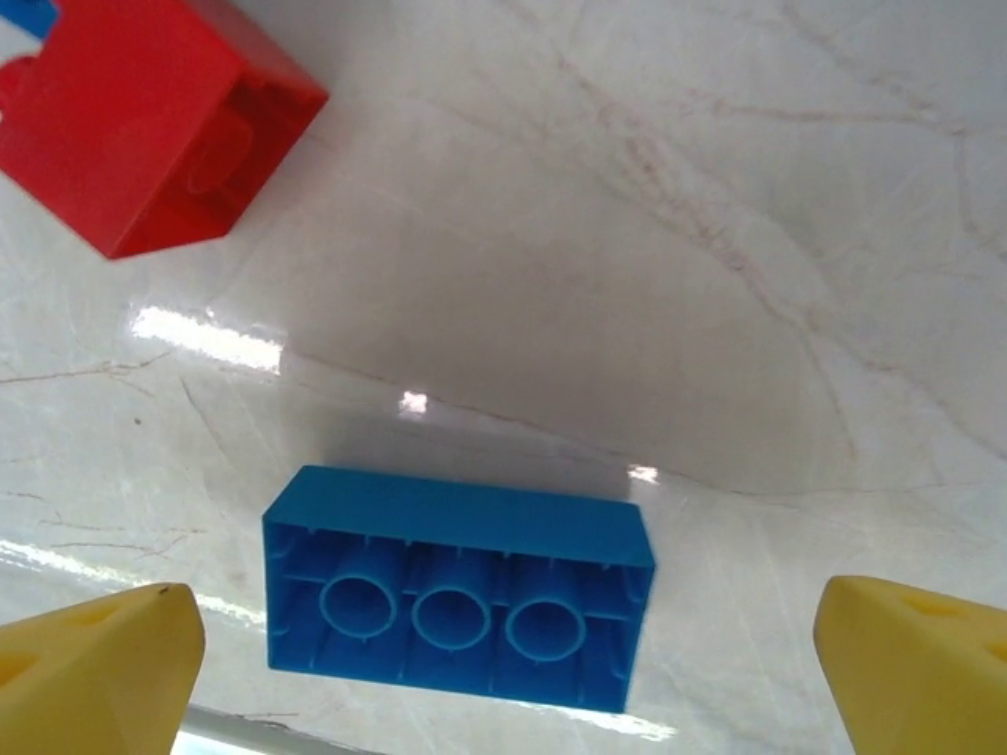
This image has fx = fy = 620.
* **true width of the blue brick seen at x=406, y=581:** 37mm
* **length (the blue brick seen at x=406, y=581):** 65mm
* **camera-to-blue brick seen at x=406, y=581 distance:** 107mm
